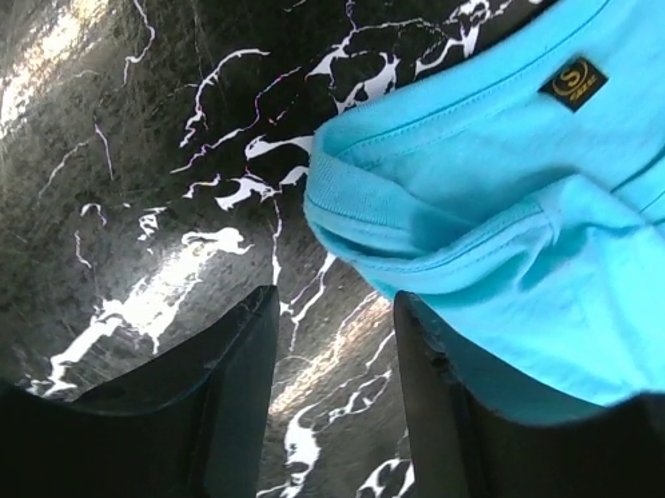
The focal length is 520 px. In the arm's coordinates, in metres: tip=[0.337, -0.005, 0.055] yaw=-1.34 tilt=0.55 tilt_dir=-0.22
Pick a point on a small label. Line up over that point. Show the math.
Small label: pixel (578, 80)
Going straight down, the gripper lands at: (304, 247)
Error right in the picture ~ 0.098 m
Error up in the picture ~ 0.060 m
Picture right, in the arm's axes = (cos(yaw), sin(yaw)) = (cos(-1.34), sin(-1.34)) = (0.229, -0.973)
Picture up, in the arm's axes = (-sin(yaw), cos(yaw)) = (0.973, 0.229)
Move = error right * picture right + error up * picture up = 0.098 * (0.229, -0.973) + 0.060 * (0.973, 0.229) = (0.081, -0.082) m
Goal = tip + move = (0.337, -0.005) + (0.081, -0.082) = (0.418, -0.087) m
Length of the move = sqrt(0.081**2 + (-0.082)**2) = 0.115 m
Lined up to begin with (within 0.02 m)? 0.115 >= 0.02, so no
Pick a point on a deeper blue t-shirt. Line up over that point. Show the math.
Deeper blue t-shirt: pixel (588, 242)
Going straight down, the gripper lands at: (304, 247)
Error right in the picture ~ 0.111 m
Error up in the picture ~ -0.001 m
Picture right, in the arm's axes = (cos(yaw), sin(yaw)) = (cos(-1.34), sin(-1.34)) = (0.229, -0.973)
Picture up, in the arm's axes = (-sin(yaw), cos(yaw)) = (0.973, 0.229)
Move = error right * picture right + error up * picture up = 0.111 * (0.229, -0.973) + (-0.001) * (0.973, 0.229) = (0.024, -0.108) m
Goal = tip + move = (0.337, -0.005) + (0.024, -0.108) = (0.361, -0.113) m
Length of the move = sqrt(0.024**2 + (-0.108)**2) = 0.111 m
Lined up to begin with (within 0.02 m)? 0.111 >= 0.02, so no
